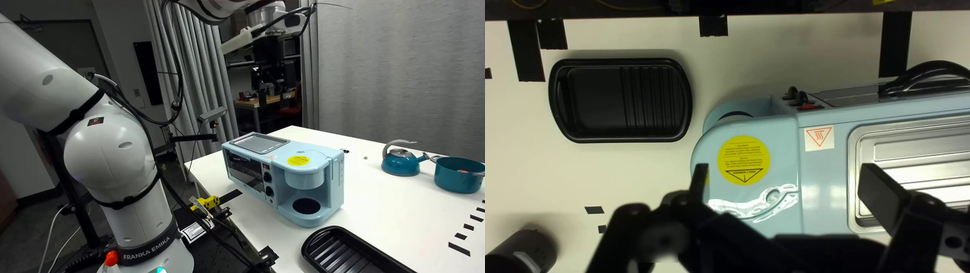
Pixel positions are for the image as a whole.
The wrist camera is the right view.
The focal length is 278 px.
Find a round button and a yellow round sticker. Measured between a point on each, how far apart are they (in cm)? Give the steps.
Round button: at (772, 195), depth ≈ 35.4 cm
Yellow round sticker: at (743, 160), depth ≈ 34.3 cm
Gap across the image ≈ 5.9 cm
Depth gap = 35.4 − 34.3 = 1.1 cm
Straight-line distance = √(gap across the image² + depth gap²) = √(5.9² + 1.1²) = 6.0 cm
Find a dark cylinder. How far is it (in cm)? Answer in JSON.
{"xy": [527, 248], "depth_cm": 56.6}
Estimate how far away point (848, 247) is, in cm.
9.2
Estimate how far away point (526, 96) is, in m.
0.543
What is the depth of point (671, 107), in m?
0.539
